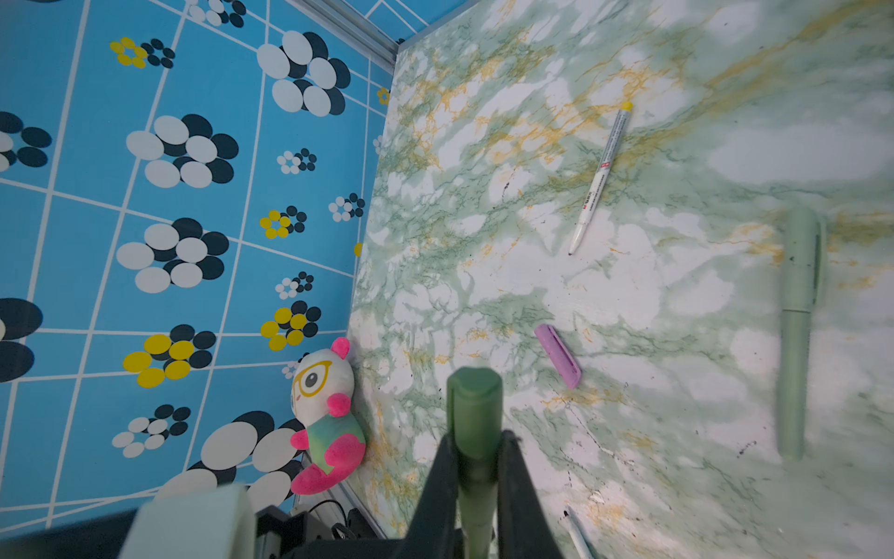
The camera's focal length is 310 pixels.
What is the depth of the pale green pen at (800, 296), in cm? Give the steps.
Physical size ≈ 13.7 cm
Edge pixels: (787, 458), (808, 209)
Apparent size = √((808 − 787)² + (458 − 209)²) = 250 px
Distance = focal length × physical size / apparent size = 310 × 13.7 / 250 = 17.0 cm
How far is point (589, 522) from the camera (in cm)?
25.1
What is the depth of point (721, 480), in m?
0.201
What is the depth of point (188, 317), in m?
0.475
